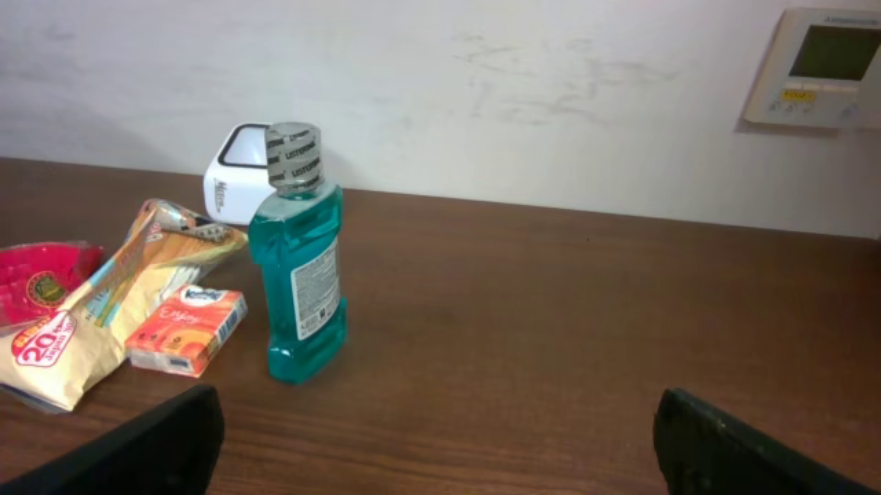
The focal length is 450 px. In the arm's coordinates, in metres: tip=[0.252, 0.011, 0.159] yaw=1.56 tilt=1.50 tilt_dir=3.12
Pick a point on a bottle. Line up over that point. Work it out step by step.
Bottle: at (298, 217)
Where the gripper would land: below the picture
Gap right in the picture ≈ -0.080 m
Gap up in the picture ≈ 0.170 m
Picture right, in the arm's axes = (cos(yaw), sin(yaw)) = (cos(1.56), sin(1.56)) = (0.011, 1.000)
Picture up, in the arm's axes = (-sin(yaw), cos(yaw)) = (-1.000, 0.011)
Move = gap right × picture right + gap up × picture up = -0.080 × (0.011, 1.000) + 0.170 × (-1.000, 0.011) = (-0.171, -0.078) m
New position = tip + move = (0.252, 0.011) + (-0.171, -0.078) = (0.081, -0.067) m
Length of the move = √((-0.171)² + (-0.078)²) = 0.188 m
Already lined up (within 0.02 m)? 0.188 ≥ 0.02, so no
